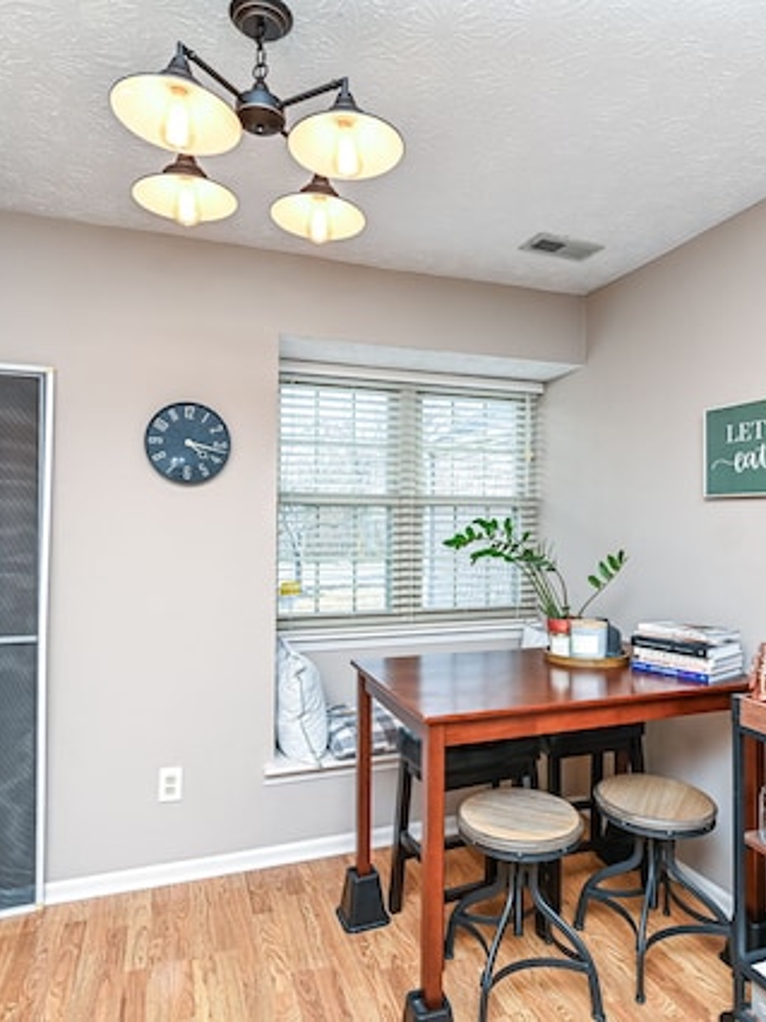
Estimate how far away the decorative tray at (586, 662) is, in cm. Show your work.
Edges: (544, 659), (628, 662)
Physical size ≈ 29.5 cm
Size in pixels = √((628 - 544)² + (662 - 659)²) = 84 px
Focal length ≈ 680 px
Depth = focal length × physical size / size in pixels = 680 × 29.5 / 84 = 238.8 cm
